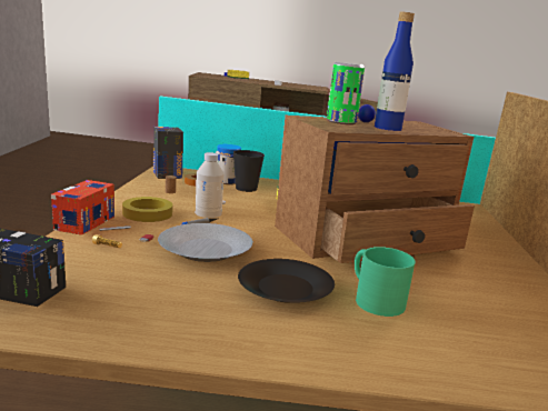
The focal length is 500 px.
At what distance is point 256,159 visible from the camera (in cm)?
137.0

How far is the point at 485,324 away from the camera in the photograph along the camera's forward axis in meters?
0.796

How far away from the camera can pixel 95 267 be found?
88.7 centimetres

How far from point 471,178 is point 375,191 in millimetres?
708

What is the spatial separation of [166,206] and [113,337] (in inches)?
19.63

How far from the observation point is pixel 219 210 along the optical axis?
1187 mm

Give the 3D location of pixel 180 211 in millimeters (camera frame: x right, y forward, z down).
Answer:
(-219, 1200, 15)

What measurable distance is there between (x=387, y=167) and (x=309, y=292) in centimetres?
31.5

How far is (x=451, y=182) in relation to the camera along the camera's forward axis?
1.076 meters

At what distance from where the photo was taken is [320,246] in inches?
39.26

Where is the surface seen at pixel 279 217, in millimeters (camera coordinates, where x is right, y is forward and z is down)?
(14, 1134, 27)

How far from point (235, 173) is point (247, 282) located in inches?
23.88

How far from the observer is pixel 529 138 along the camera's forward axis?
3.985 ft

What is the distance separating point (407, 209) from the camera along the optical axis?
978 mm

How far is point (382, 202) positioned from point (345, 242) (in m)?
0.296

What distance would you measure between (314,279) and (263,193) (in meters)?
0.549

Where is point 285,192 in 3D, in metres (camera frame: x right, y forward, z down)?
(0.026, 1.101, -0.028)

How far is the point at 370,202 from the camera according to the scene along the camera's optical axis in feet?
3.851
